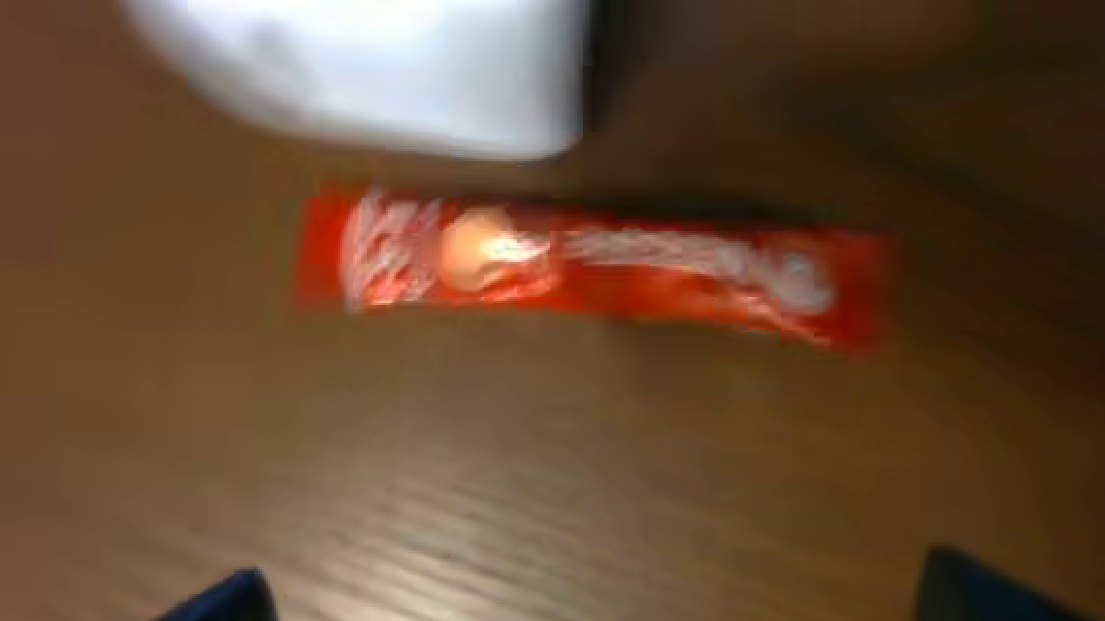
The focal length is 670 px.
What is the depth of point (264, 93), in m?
0.189
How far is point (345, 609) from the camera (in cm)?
20.0
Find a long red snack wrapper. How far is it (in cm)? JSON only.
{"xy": [594, 271], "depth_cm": 18.6}
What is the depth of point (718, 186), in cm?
18.3
